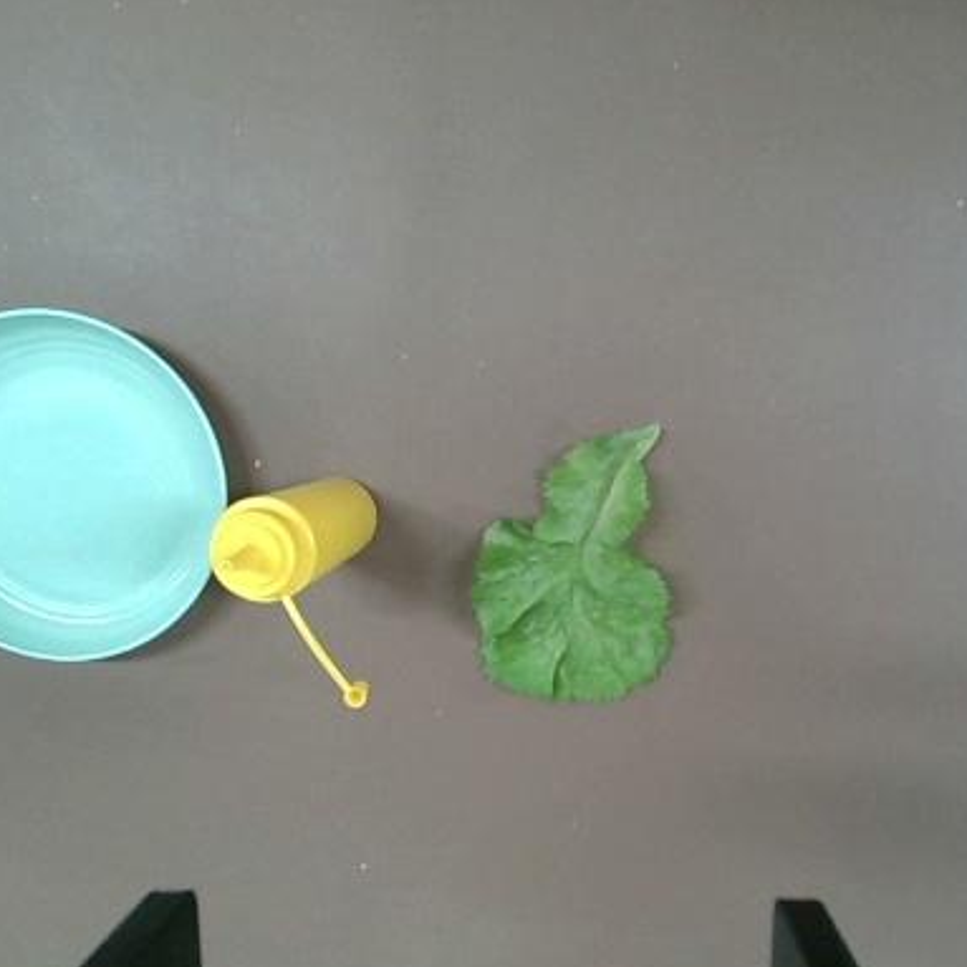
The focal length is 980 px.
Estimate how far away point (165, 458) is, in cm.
55.8
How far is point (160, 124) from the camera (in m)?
0.532
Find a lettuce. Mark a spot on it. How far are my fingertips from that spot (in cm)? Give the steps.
Where the fingertips would meet: at (495, 920), depth ≈ 16.4 cm
Lettuce: at (576, 587), depth ≈ 56.3 cm
Forward = object depth - fingertip depth = 56.3 - 16.4 = 39.9 cm
Right of the fingertips ≈ 2.1 cm
Down from the fingertips ≈ -4.7 cm
Total distance = √(forward² + right² + down²) = √(39.9² + 2.1² + (-4.7)²) = 40.2 cm
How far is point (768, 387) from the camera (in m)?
0.549
